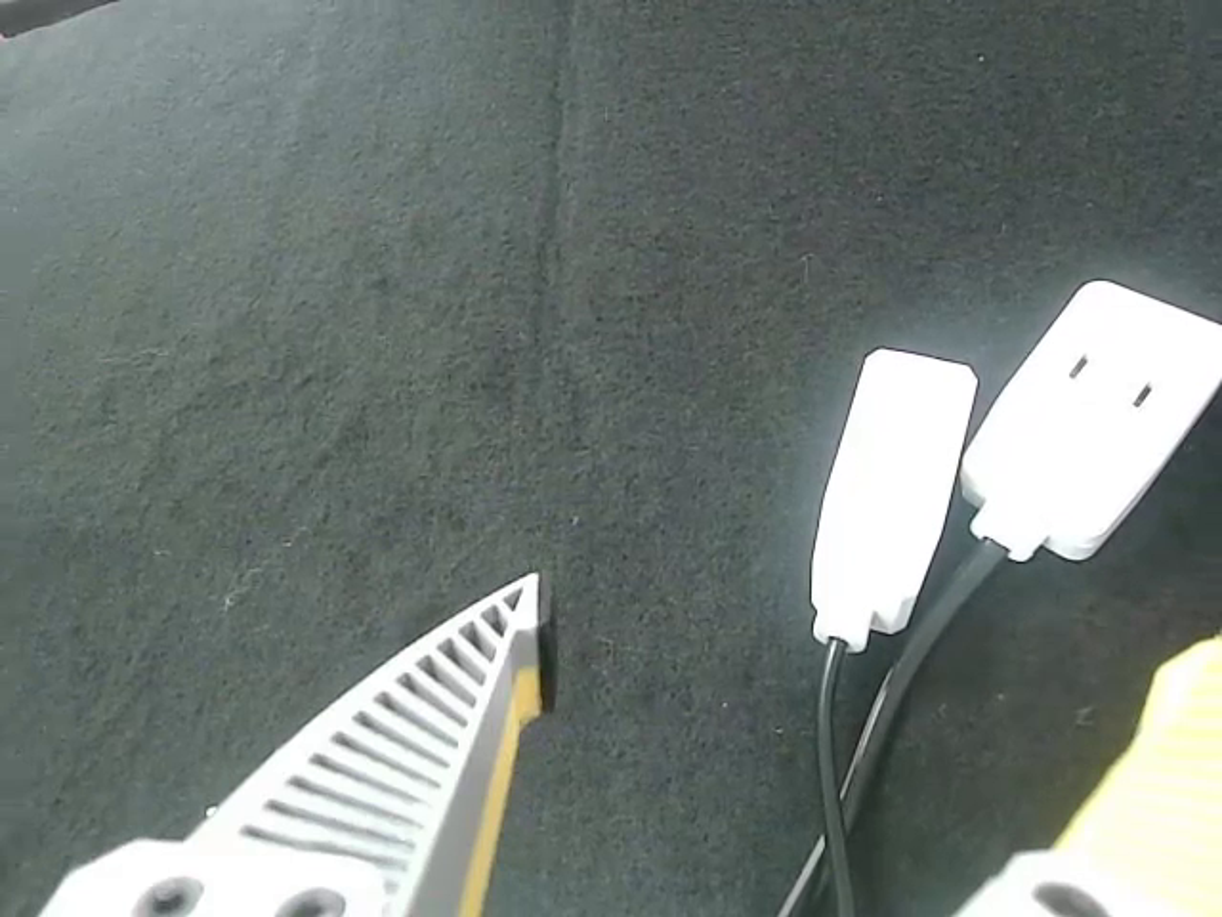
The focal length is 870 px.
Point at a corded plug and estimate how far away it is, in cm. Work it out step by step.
Location: (1114, 386)
Edge pixels: (1001, 543), (1171, 305)
Size in the image = sqrt((1171 - 1001)**2 + (543 - 305)**2) = 292 px
Real size ~ 5.7 cm
Distance from the camera = focal length * real size / size in the image = 870 * 5.7 / 292 = 17.0 cm
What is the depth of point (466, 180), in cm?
28.1
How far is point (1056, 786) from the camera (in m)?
0.16
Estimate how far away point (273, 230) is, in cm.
29.4
